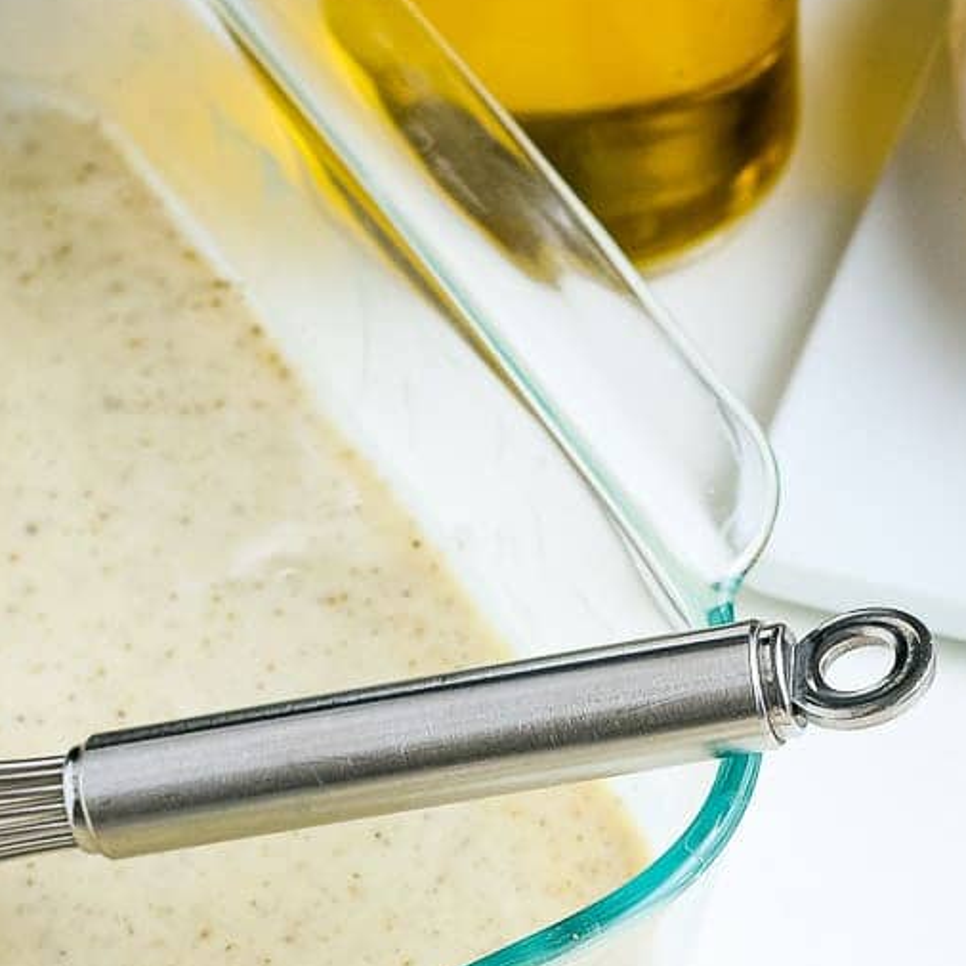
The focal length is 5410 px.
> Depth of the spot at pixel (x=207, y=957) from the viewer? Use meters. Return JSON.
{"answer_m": 0.785}
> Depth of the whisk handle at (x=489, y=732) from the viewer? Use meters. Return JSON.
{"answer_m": 0.697}
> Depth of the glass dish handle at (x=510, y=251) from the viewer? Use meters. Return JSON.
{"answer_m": 0.828}
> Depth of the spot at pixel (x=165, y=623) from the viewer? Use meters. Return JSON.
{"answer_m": 0.826}
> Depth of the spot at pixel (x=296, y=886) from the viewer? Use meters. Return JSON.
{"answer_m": 0.791}
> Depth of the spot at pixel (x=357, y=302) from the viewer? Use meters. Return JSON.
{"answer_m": 0.860}
